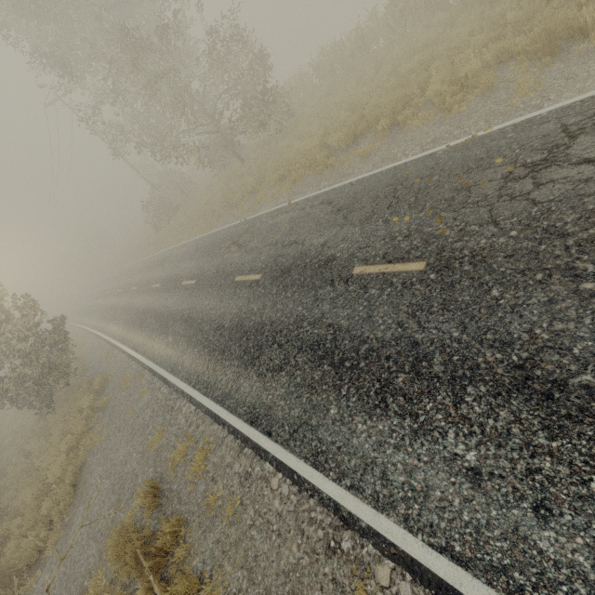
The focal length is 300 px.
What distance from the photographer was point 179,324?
10.9m

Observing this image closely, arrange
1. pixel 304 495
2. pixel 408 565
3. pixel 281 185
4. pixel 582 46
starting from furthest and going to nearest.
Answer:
pixel 281 185 > pixel 582 46 > pixel 304 495 > pixel 408 565

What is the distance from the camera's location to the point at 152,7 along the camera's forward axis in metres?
17.9

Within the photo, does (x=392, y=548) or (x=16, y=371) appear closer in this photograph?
(x=392, y=548)

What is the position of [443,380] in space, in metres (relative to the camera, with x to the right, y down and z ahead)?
(1.84, 1.04, 3.73)

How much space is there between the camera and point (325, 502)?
396cm

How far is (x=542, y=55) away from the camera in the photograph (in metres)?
6.55

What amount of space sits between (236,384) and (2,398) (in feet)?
48.2

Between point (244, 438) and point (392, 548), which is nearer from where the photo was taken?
point (392, 548)

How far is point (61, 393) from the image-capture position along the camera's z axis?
16781mm

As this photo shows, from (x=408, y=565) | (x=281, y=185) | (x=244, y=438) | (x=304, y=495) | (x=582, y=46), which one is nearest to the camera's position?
(x=408, y=565)

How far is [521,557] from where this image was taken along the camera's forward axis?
254 centimetres

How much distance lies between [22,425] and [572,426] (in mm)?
24798

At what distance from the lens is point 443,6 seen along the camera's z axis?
1270 centimetres

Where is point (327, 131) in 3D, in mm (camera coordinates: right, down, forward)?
(1322, -7260, 13016)

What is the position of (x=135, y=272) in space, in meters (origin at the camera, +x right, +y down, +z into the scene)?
(-13.42, -2.04, 24.61)

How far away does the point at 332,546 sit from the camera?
3664 millimetres

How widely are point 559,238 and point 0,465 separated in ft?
77.6

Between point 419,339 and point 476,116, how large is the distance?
6.08 metres
